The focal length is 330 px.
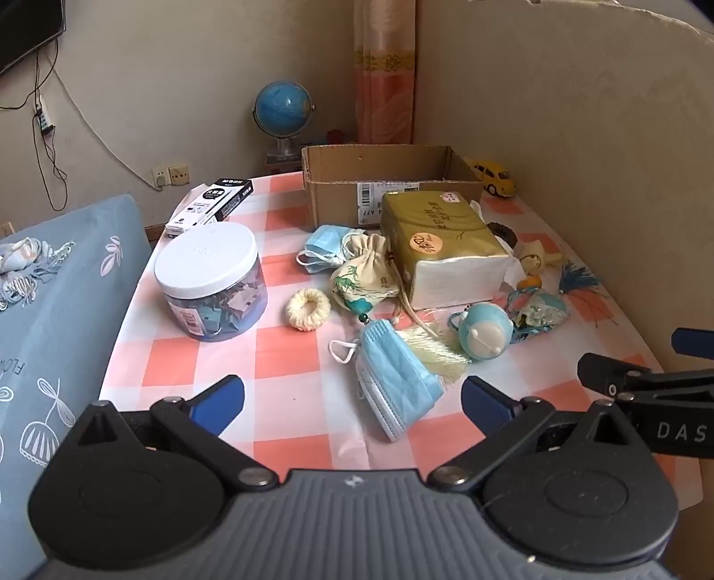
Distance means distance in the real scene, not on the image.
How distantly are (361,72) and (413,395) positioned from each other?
959 millimetres

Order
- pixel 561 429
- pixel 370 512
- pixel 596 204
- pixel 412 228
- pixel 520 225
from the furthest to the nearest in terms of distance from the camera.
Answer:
1. pixel 520 225
2. pixel 596 204
3. pixel 412 228
4. pixel 561 429
5. pixel 370 512

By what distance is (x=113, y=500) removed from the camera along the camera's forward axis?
1.67 inches

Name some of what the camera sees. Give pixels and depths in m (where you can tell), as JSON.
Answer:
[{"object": "cream drawstring pouch", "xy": [364, 272], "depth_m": 0.317}, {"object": "cream scrunchie", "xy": [308, 309], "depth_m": 0.311}, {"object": "open cardboard box", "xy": [393, 179]}, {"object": "white lid", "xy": [212, 281], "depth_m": 0.246}, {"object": "gold tissue pack", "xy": [442, 250], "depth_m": 0.281}, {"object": "black-and-white box", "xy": [212, 205], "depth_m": 0.435}]

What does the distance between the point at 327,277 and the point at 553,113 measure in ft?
1.348

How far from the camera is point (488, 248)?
28.6 cm

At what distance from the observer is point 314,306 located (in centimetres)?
31.3

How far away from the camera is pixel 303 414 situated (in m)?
0.234

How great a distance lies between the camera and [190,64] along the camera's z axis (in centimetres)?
90.5

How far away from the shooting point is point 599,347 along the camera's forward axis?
0.268 meters

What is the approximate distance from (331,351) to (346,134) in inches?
47.76

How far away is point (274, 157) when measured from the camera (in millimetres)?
1107

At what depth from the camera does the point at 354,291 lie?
295 mm

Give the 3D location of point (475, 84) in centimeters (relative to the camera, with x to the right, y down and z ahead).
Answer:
(24.9, -44.0, 54.5)

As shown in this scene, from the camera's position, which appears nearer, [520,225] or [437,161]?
[520,225]

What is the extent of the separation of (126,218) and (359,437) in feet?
2.807

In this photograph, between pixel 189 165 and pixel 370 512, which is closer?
pixel 370 512

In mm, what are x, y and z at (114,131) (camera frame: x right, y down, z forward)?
(-987, -695, 978)
